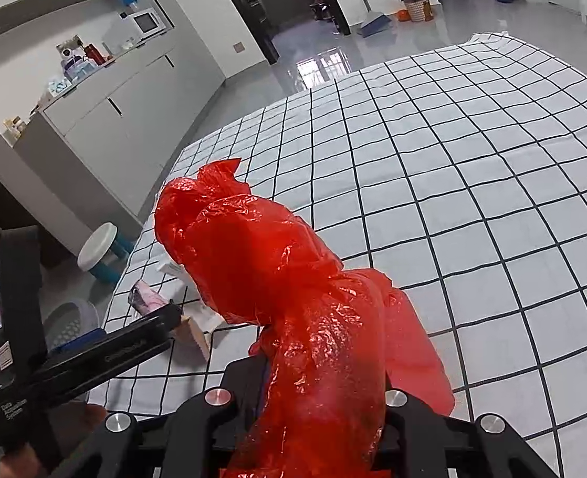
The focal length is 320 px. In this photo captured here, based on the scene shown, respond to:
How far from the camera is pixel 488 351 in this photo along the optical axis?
154mm

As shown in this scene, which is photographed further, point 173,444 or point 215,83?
point 215,83

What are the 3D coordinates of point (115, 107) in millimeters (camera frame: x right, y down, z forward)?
(-967, -730, 1459)

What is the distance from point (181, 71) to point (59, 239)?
151.7 cm

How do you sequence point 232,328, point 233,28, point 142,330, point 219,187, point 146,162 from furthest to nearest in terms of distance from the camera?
point 233,28 → point 146,162 → point 232,328 → point 142,330 → point 219,187

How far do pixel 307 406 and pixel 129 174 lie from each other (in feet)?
5.617

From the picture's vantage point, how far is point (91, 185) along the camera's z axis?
130.2 centimetres

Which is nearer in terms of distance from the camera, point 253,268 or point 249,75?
point 253,268

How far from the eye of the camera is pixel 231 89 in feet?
8.837

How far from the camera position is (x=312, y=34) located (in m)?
3.104

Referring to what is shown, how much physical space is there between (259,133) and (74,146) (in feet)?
3.878

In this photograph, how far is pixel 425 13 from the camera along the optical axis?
200.3 cm

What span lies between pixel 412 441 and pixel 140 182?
1766 mm

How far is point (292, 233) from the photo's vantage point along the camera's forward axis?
111mm

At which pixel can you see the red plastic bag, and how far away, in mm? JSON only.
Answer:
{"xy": [297, 324], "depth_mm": 88}

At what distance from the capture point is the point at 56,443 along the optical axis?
102 millimetres

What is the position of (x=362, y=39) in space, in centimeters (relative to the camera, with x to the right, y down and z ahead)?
(55.1, -167.9, 228.5)

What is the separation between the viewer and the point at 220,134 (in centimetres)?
58.4
